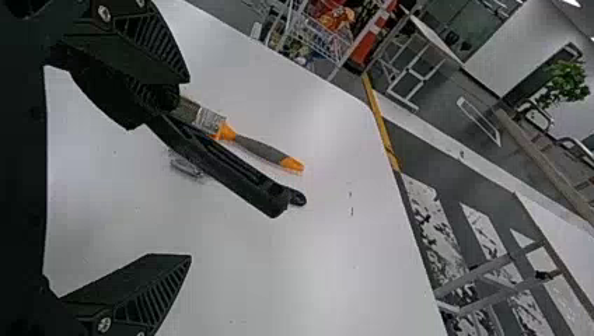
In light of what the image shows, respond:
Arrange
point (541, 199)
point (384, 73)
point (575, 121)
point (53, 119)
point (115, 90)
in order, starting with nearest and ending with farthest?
point (115, 90), point (53, 119), point (384, 73), point (541, 199), point (575, 121)

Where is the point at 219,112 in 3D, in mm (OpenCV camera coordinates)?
(-128, -84, 472)

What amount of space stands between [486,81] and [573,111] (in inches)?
68.47

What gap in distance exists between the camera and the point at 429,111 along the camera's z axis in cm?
408.5

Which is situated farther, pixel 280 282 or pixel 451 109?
pixel 451 109

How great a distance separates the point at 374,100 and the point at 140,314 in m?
3.25

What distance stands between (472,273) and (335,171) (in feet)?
3.66

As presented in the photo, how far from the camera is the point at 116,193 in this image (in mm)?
301

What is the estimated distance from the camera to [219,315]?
27.9 cm

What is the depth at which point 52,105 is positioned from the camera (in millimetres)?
325

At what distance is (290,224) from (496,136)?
6.23 metres

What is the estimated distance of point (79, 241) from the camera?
0.26 meters

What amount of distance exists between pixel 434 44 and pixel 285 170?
321.8 cm

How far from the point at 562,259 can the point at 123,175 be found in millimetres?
1172

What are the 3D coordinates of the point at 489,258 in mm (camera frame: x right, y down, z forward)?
(1423, 695, 2288)

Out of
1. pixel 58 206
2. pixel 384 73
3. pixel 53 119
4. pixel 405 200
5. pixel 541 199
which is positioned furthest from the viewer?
pixel 541 199

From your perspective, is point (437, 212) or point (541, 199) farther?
point (541, 199)

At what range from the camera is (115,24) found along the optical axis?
0.434ft

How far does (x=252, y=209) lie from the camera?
38.3cm

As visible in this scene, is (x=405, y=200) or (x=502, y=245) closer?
(x=405, y=200)

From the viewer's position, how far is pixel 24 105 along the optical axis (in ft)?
0.27

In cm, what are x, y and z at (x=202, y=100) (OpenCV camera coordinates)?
(-15.4, -10.3, 47.0)

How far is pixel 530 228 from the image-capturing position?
10.636 ft
